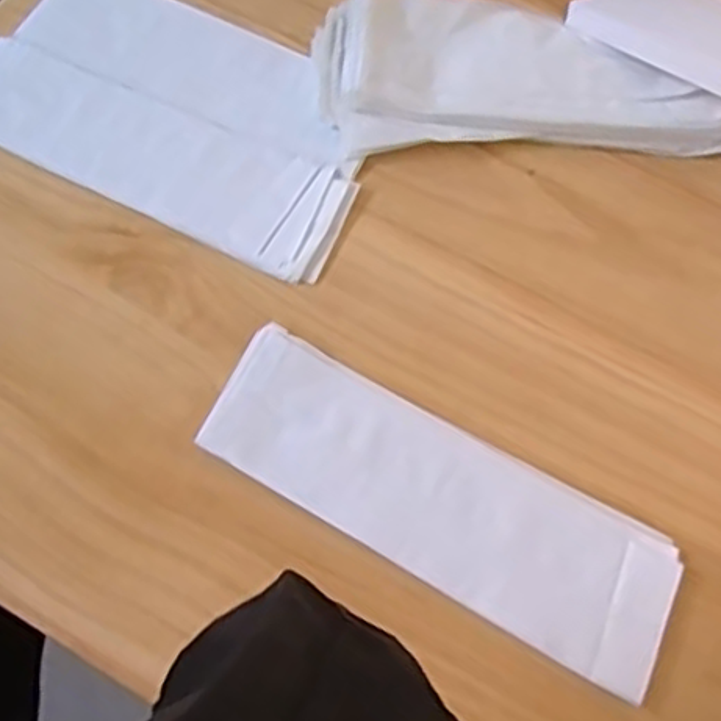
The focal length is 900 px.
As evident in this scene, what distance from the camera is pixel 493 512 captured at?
1.671ft

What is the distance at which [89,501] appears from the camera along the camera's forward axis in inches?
18.96

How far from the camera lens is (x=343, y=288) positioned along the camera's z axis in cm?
54.8

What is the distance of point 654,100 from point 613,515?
27.5 cm

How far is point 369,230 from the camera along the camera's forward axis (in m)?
0.56

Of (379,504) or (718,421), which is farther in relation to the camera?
(718,421)

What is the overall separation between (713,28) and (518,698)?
1.491 feet

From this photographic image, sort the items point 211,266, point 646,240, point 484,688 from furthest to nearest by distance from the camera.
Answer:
1. point 646,240
2. point 211,266
3. point 484,688

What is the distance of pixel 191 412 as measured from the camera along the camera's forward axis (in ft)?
1.66

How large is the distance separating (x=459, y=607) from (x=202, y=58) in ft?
1.28

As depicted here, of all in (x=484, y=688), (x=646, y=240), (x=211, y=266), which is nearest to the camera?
(x=484, y=688)

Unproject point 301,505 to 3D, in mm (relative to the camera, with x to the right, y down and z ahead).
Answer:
(-34, 76, 500)

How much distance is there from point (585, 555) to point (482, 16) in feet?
1.17

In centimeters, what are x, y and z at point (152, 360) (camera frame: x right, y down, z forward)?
(-12.1, 0.0, 51.3)

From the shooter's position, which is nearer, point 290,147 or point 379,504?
point 379,504

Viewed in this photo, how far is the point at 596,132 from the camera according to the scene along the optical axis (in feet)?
1.98

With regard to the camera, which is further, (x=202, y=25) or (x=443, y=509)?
(x=202, y=25)

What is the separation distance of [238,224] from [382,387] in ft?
0.44

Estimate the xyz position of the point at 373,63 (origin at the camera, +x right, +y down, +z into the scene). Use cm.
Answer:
(0.8, -19.4, 57.0)

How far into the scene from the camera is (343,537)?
499 millimetres

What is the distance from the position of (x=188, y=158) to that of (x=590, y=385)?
0.28 meters

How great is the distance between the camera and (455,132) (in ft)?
1.94

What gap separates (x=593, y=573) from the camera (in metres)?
0.51
